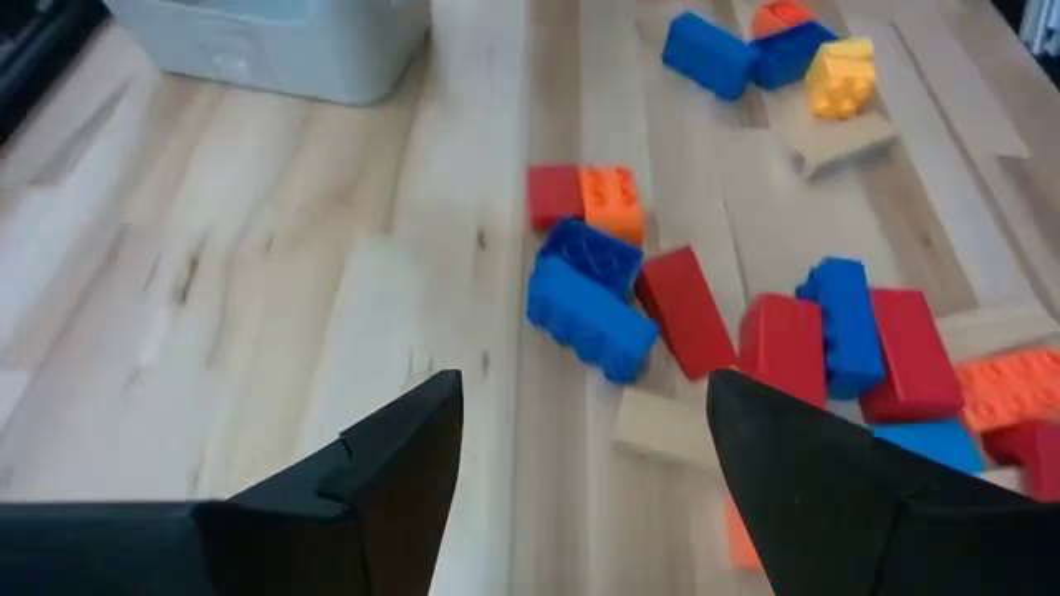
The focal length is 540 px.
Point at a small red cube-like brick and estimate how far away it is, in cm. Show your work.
Location: (554, 181)
Endpoints: (527, 197), (582, 197)
Apparent span = 582 − 527 = 55 px
True span ≈ 3.0 cm
Distance from the camera = focal length × true span / apparent span = 540 × 3.0 / 55 = 29.5 cm
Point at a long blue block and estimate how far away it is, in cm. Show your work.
Location: (590, 322)
Endpoints: (530, 281), (645, 361)
Apparent span = √((645 − 530)² + (361 − 281)²) = 140 px
True span ≈ 6.4 cm
Distance from the camera = focal length × true span / apparent span = 540 × 6.4 / 140 = 24.7 cm
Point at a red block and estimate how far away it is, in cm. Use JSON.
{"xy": [918, 396], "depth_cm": 23.3}
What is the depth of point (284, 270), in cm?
28.9
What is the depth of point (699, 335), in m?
0.27
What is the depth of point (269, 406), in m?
0.25
